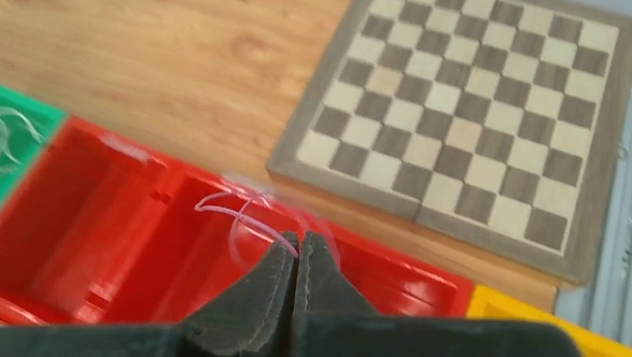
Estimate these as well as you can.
1. Is the spot at (363, 222) more distant from the camera than 90 cm?
no
2. From where the camera is, is the spot at (406, 325) the more distant one compared to the spot at (89, 155)?
no
3. For this image, is the spot at (135, 125) less than 30 cm away from the camera?
no
4. The spot at (370, 94) to the spot at (576, 8), how far, in cm? Leave out the unit.
23.6
5. Checking: how far is the spot at (183, 262) from my camera right now, in cm? Leave out the unit.
41.1
